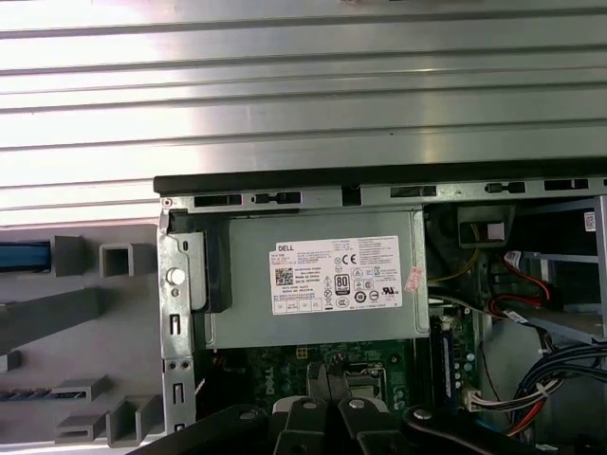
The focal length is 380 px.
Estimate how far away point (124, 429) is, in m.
0.339
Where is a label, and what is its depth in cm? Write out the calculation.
Location: (336, 274)
Edge pixels: (271, 279), (399, 271)
Apparent size = √((399 − 271)² + (279 − 271)²) = 128 px
Physical size ≈ 7.6 cm
Depth = focal length × physical size / apparent size = 380 × 7.6 / 128 = 22.6 cm
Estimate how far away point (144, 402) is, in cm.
35.6
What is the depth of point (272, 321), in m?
0.220
